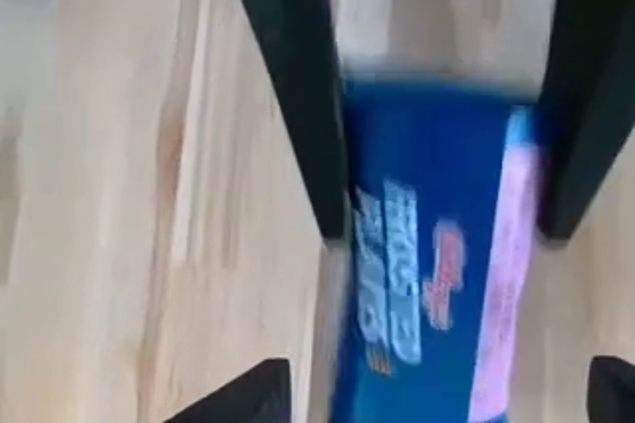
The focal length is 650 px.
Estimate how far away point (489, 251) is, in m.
0.114
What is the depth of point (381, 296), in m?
0.116
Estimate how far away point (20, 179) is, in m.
0.385
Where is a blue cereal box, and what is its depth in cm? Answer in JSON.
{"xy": [443, 141], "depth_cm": 10.8}
